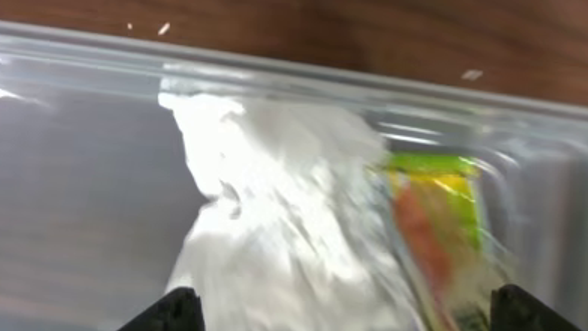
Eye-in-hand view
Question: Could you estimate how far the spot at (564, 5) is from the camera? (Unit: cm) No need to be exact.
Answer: 24

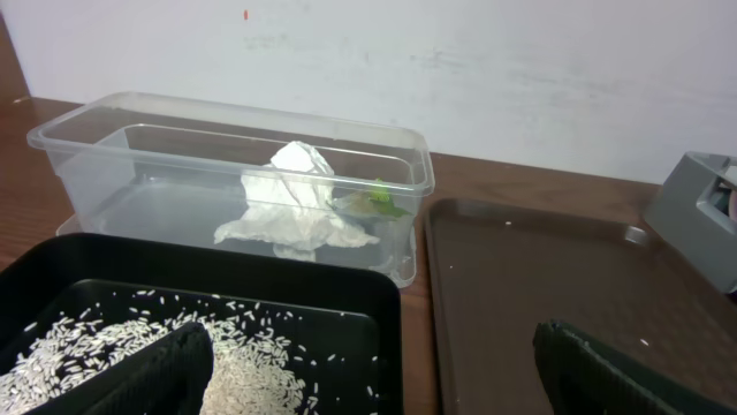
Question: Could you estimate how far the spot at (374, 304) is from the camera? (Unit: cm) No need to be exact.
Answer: 31

